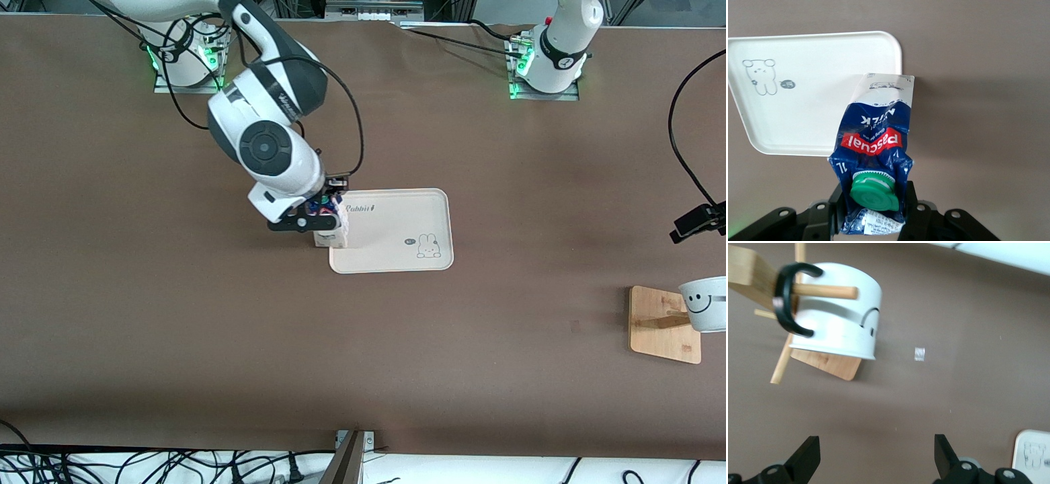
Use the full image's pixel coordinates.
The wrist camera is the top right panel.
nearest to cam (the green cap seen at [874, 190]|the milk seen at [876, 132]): the green cap
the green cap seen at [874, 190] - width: 3 centimetres
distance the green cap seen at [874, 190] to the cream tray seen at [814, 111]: 27 centimetres
